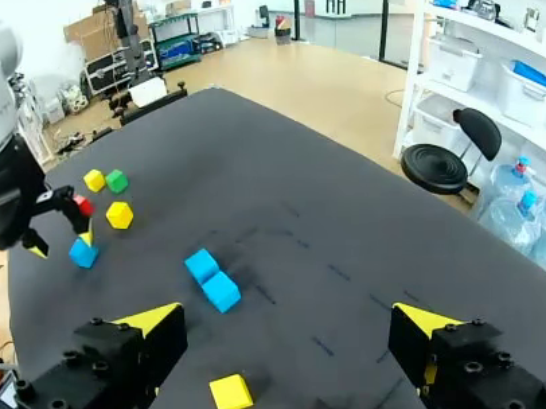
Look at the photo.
(1) How far is the lone blue cube @ (85, 253) located from the dark desk @ (328, 219)?
Solution: 0.365 metres
(2) How far does the lone blue cube @ (85, 253) lie from the point of view of this shot?
Solution: 0.353 metres
(3) Which would the camera see as farther away: the point at (323, 24) or the yellow cube @ (229, 392)?
Solution: The point at (323, 24)
(4) how far the yellow cube @ (229, 392) from the point at (472, 82)
Solution: 1.632 metres
